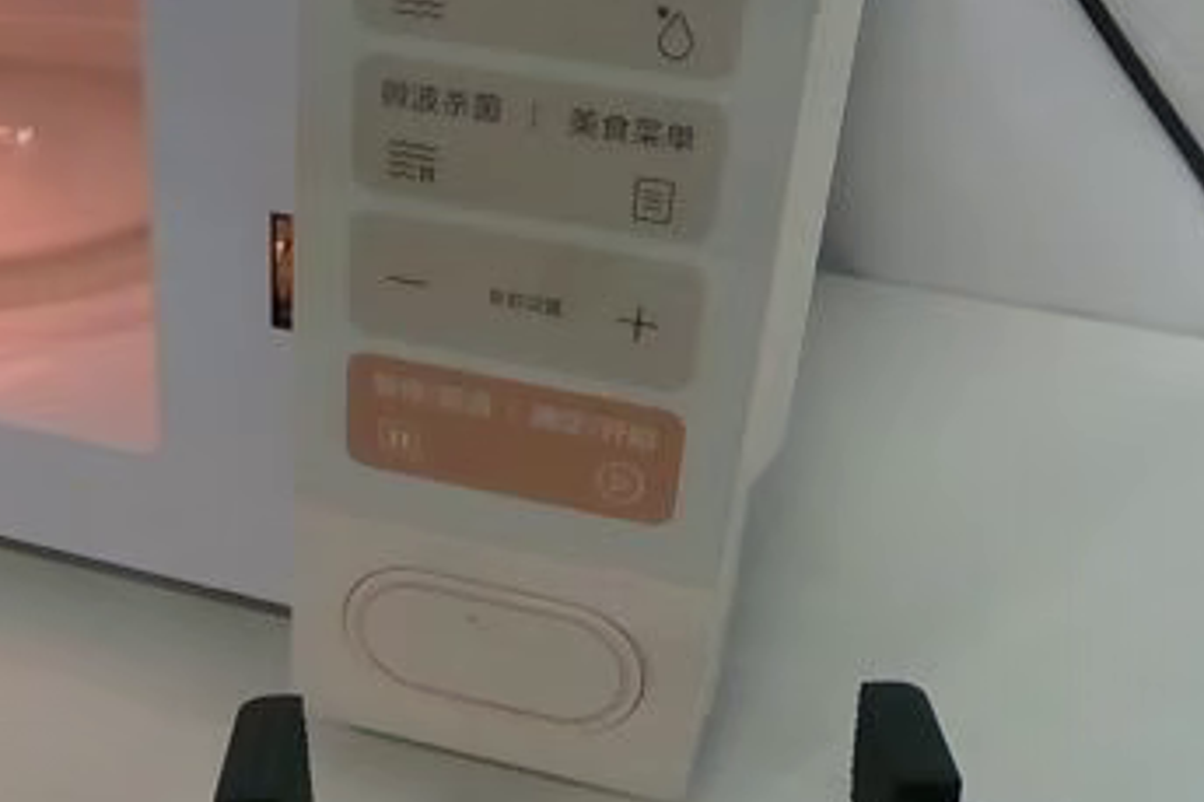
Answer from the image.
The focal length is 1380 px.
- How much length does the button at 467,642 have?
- ~5.5 centimeters
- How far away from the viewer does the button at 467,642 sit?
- ~25.3 centimeters
